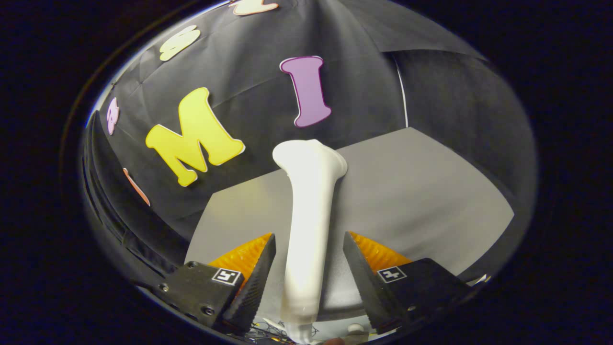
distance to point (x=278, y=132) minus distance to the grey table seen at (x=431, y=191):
0.349 m.
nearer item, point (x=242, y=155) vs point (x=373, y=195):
Point (x=373, y=195).
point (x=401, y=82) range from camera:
0.392 m.
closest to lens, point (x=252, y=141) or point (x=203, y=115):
Point (x=203, y=115).
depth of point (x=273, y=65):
0.355 m.
